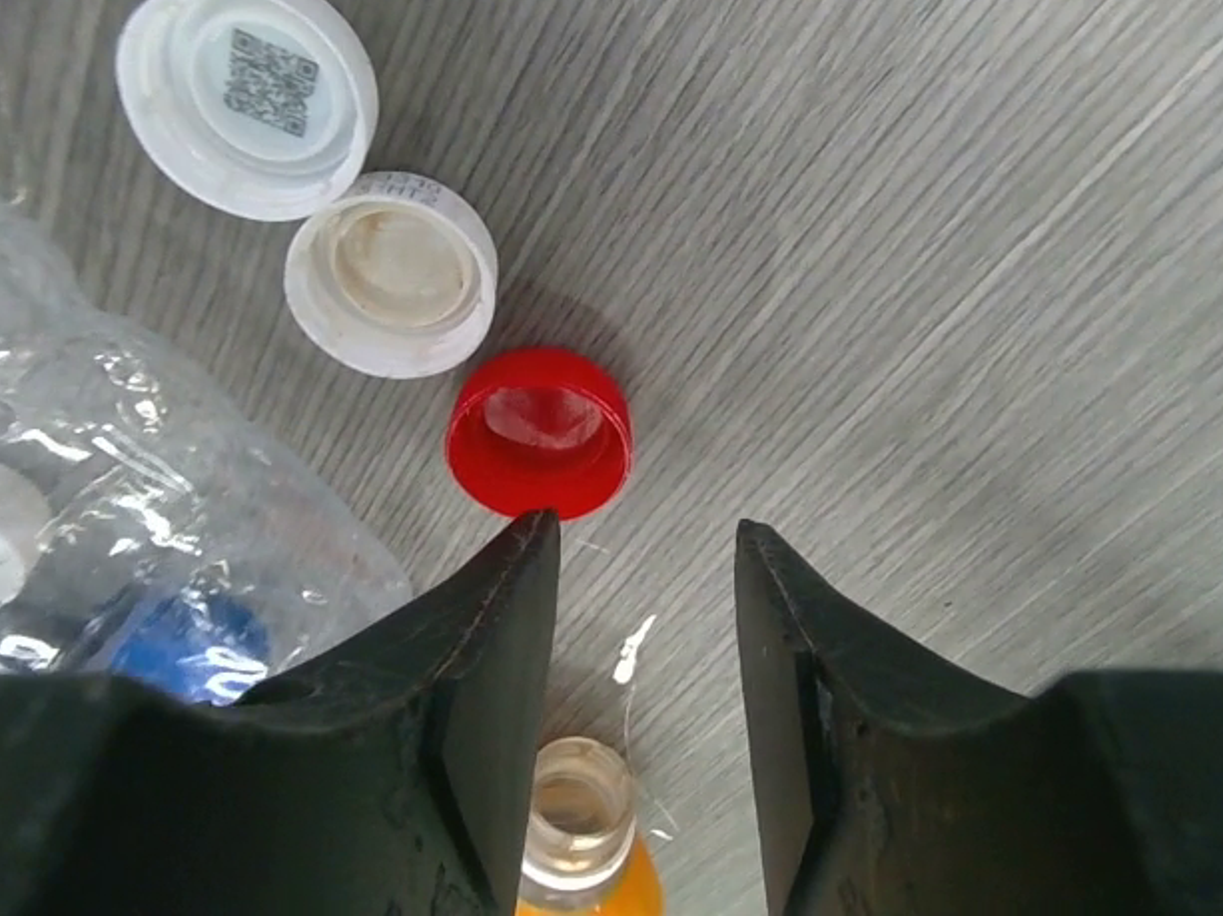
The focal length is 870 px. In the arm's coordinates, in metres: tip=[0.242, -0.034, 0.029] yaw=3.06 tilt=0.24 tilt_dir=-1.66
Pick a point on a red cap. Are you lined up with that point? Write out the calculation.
Red cap: at (539, 426)
Spot straight below the gripper: (643, 460)
Error right in the image: about -0.019 m
Error up in the image: about 0.010 m
Image right, in the arm's axes = (cos(yaw), sin(yaw)) = (cos(3.06), sin(3.06)) = (-0.997, 0.082)
Image up, in the arm's axes = (-sin(yaw), cos(yaw)) = (-0.082, -0.997)
Move = error right * image right + error up * image up = -0.019 * (-0.997, 0.082) + 0.010 * (-0.082, -0.997) = (0.018, -0.012) m
Goal = tip + move = (0.242, -0.034) + (0.018, -0.012) = (0.260, -0.046) m
Distance to move = sqrt(0.018^2 + (-0.012)^2) = 0.022 m
Lined up (within 0.02 m)? 0.022 >= 0.02, so no
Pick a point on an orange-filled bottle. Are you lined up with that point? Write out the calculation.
Orange-filled bottle: at (587, 871)
Spot straight below the gripper: (643, 460)
Error right in the image: about -0.012 m
Error up in the image: about -0.084 m
Image right, in the arm's axes = (cos(yaw), sin(yaw)) = (cos(3.06), sin(3.06)) = (-0.997, 0.082)
Image up, in the arm's axes = (-sin(yaw), cos(yaw)) = (-0.082, -0.997)
Move = error right * image right + error up * image up = -0.012 * (-0.997, 0.082) + (-0.084) * (-0.082, -0.997) = (0.019, 0.083) m
Goal = tip + move = (0.242, -0.034) + (0.019, 0.083) = (0.261, 0.049) m
Distance to move = sqrt(0.019^2 + 0.083^2) = 0.085 m
Lined up (within 0.02 m)? 0.085 >= 0.02, so no
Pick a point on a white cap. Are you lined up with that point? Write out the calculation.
White cap: at (246, 78)
Spot straight below the gripper: (643, 460)
Error right in the image: about -0.054 m
Error up in the image: about 0.072 m
Image right, in the arm's axes = (cos(yaw), sin(yaw)) = (cos(3.06), sin(3.06)) = (-0.997, 0.082)
Image up, in the arm's axes = (-sin(yaw), cos(yaw)) = (-0.082, -0.997)
Move = error right * image right + error up * image up = -0.054 * (-0.997, 0.082) + 0.072 * (-0.082, -0.997) = (0.048, -0.076) m
Goal = tip + move = (0.242, -0.034) + (0.048, -0.076) = (0.290, -0.110) m
Distance to move = sqrt(0.048^2 + (-0.076)^2) = 0.090 m
Lined up (within 0.02 m)? 0.090 >= 0.02, so no
